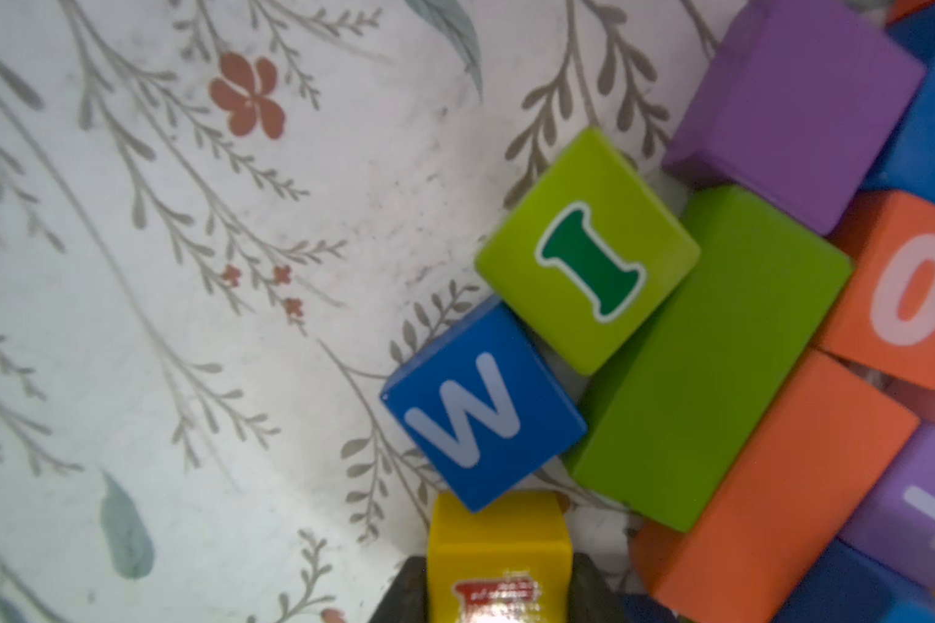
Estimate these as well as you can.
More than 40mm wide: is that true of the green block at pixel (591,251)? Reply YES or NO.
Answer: NO
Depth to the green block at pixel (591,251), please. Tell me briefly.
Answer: Its depth is about 68mm.
